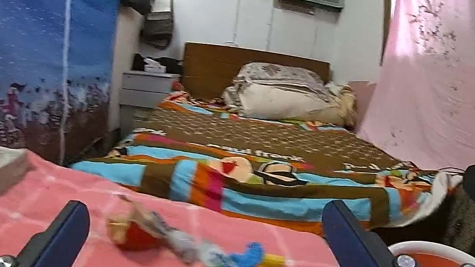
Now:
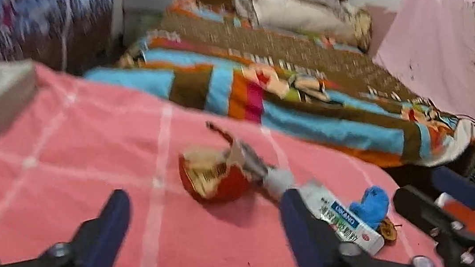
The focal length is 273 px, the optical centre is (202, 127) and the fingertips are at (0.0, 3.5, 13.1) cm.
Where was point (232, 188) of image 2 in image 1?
[139, 240]
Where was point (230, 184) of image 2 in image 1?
[135, 236]
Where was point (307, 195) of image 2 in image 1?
[203, 250]
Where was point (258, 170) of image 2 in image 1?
[162, 231]
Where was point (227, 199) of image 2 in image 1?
[141, 249]
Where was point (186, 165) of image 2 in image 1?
[111, 224]
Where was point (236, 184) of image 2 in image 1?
[141, 237]
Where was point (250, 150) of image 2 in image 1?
[159, 217]
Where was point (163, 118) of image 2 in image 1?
[111, 197]
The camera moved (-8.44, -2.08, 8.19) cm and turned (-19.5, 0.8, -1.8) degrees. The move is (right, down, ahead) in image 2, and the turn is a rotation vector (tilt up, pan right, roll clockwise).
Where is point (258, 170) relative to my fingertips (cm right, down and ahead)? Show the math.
Same point in image 1: (162, 231)
Lens distortion: small
Without the rotation = (162, 231) rotated by (19.5, -0.8, 1.8) degrees = (159, 132)
Parallax in x = 159 - 258 = -99 px
Pixels from centre = 159 - 202 = -43 px
Depth = (focal length * move right - pixels from centre * move ahead) / parallax = (273 * (-8.44) - (-43) * 8.19) / (-99) = (-2304.12 - (-352.17)) / (-99) = -1951.95 / (-99) = 19.7 cm
Right of the camera ≈ 4.2 cm
Down from the camera ≈ 3.2 cm
From the fingertips = (right, down, depth) - fingertips = (4.2, 3.2, 19.7) - (0.0, 3.5, 13.1) = (4.2, -0.3, 6.6) cm
Would closing now pinch that exact spot? no
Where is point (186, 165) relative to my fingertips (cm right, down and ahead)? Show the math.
Same point in image 1: (111, 224)
Lens distortion: too large to triangulate
Estimated depth ≈ 18.2 cm
Right of the camera = (x - centre x) * depth / focal length = (186 - 202) * 18.2 / 273 = -1.1 cm
Down from the camera = (y - centre y) * depth / focal length = (165 - 127) * 18.2 / 273 = 2.5 cm
From the fingertips = (right, down, depth) - fingertips = (-1.1, 2.5, 18.2) - (0.0, 3.5, 13.1) = (-1.1, -1.0, 5.1) cm
Would closing now pinch that exact spot? no
